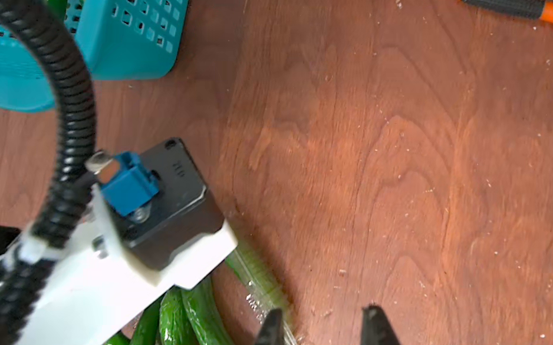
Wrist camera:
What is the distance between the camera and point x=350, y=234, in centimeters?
23.5 cm.
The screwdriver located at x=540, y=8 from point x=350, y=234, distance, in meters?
Roughly 0.158 m.
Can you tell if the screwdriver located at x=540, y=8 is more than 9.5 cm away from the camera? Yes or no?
yes
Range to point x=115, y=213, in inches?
Roughly 5.9 in.
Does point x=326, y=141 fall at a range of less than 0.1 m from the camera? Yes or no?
no
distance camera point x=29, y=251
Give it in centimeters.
Roughly 12.5 cm from the viewpoint.
